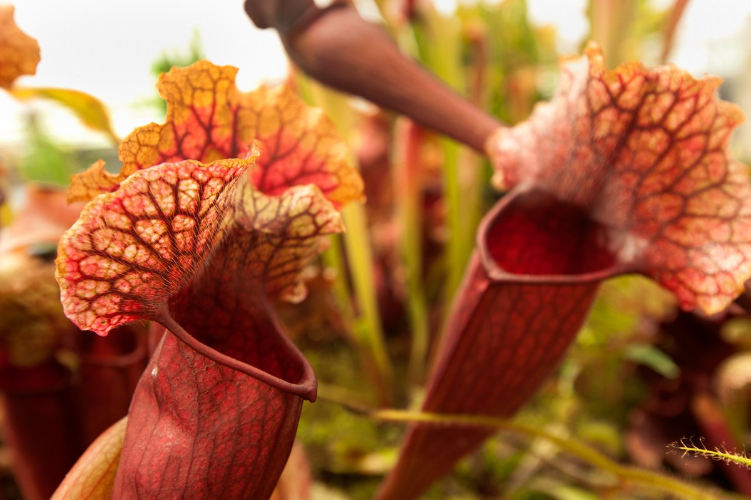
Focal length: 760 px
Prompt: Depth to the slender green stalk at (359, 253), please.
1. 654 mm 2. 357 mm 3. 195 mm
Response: 2.

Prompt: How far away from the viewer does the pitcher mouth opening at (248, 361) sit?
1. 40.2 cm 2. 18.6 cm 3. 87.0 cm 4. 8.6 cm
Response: 2.

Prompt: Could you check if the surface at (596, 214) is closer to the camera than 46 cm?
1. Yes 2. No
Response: 1.

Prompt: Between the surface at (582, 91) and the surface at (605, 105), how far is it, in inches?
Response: 0.3 in

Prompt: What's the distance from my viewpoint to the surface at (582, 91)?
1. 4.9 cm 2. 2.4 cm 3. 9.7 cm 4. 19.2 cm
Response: 4.

